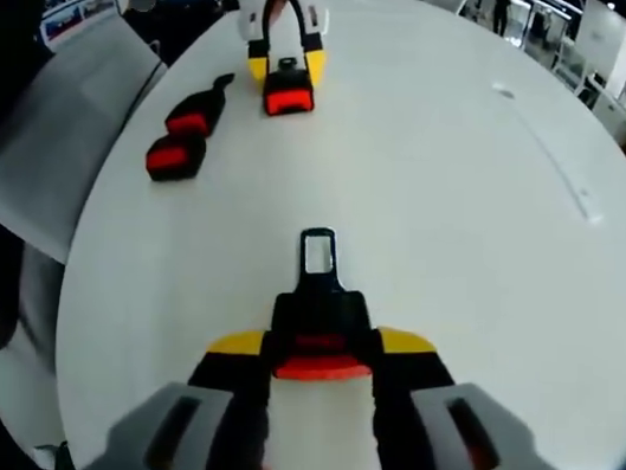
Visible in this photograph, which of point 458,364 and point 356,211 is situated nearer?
point 458,364

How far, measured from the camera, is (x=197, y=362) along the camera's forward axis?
0.125 meters

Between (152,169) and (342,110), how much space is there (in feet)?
0.637

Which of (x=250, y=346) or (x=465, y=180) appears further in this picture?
(x=465, y=180)

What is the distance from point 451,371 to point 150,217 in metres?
0.247

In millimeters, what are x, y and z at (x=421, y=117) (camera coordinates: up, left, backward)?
(123, -116, -227)

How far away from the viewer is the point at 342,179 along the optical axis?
18.8 cm

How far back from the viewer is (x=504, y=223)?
162 mm

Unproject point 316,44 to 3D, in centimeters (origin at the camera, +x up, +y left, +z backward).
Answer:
(20.1, -0.5, -20.9)

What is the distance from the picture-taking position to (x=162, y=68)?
36.3cm

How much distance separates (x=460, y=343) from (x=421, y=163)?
0.145 meters

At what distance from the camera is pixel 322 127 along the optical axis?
221 mm

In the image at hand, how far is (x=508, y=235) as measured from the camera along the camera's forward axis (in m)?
0.157

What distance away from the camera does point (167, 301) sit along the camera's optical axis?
14.5 cm

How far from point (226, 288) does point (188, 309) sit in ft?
0.099

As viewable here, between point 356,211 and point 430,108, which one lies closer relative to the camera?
point 356,211

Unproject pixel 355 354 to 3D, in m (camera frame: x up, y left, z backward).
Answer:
(-0.057, -0.020, -0.108)

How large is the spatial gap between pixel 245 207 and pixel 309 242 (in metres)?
0.056

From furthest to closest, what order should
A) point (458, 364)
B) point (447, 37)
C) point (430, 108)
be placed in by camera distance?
1. point (447, 37)
2. point (430, 108)
3. point (458, 364)

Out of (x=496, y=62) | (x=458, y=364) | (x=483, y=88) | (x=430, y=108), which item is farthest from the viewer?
(x=496, y=62)

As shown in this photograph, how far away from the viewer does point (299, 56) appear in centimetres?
32.0

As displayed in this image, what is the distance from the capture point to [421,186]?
182 mm

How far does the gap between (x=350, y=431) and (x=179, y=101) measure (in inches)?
15.61
